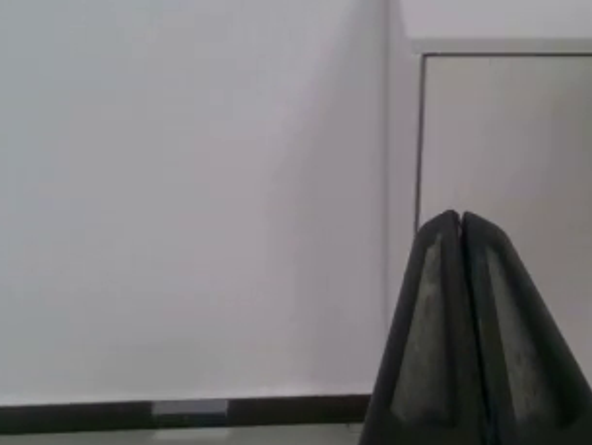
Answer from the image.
### Give me the depth of the door panel located at (585, 236).
0.405 m

### Need depth of the spot at (179, 210) from the camera.
0.708 m

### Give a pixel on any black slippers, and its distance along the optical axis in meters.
not visible

